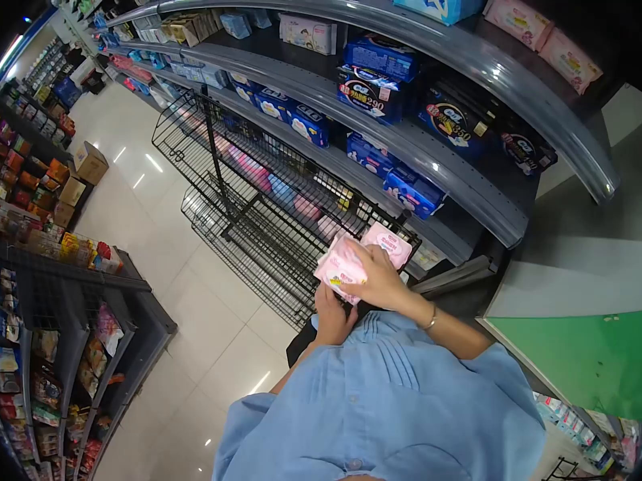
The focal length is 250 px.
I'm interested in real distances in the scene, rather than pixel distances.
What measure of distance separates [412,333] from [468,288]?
662 mm

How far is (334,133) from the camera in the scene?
66.2cm

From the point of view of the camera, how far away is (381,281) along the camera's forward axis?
391 mm

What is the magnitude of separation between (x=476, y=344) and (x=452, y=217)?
0.387 metres

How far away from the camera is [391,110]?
15.42 inches

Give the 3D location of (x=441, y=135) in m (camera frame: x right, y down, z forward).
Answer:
(0.238, -0.211, 0.417)

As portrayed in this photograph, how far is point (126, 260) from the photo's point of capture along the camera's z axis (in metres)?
1.451

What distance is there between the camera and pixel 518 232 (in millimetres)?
366

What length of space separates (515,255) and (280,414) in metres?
0.818

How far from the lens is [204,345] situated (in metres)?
1.342

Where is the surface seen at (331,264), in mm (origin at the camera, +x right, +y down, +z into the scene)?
(18, 43, 435)

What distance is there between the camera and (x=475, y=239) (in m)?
0.605

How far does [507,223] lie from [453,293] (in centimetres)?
65.2

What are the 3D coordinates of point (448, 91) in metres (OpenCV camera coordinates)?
(0.226, -0.273, 0.340)

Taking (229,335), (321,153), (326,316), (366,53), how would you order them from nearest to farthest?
(366,53)
(326,316)
(321,153)
(229,335)

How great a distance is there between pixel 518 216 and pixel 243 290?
137.7 cm

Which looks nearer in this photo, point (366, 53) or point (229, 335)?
point (366, 53)

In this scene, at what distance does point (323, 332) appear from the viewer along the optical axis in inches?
19.61

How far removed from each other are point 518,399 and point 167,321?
67.61 inches

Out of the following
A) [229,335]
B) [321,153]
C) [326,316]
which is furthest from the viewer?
[229,335]

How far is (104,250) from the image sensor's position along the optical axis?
48.57 inches

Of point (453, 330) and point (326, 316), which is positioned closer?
point (453, 330)
